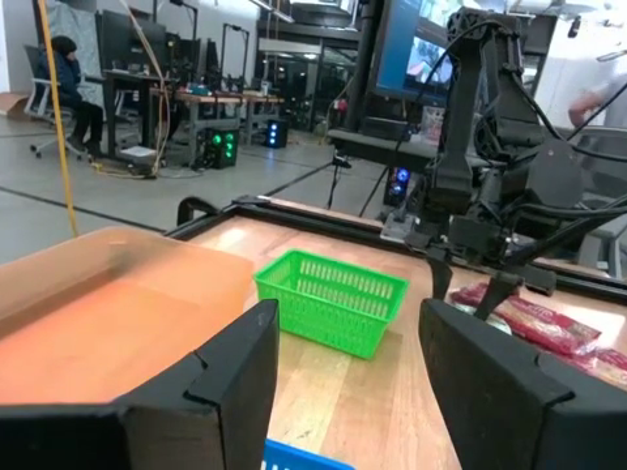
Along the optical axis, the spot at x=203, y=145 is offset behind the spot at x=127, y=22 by 72.5 cm.
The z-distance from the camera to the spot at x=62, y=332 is 39.7 cm.
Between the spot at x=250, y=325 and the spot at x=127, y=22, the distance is 513.7 cm.
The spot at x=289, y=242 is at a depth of 72.6 cm.
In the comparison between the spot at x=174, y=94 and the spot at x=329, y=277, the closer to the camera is the spot at x=329, y=277.
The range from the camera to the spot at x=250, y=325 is 8.7 cm.
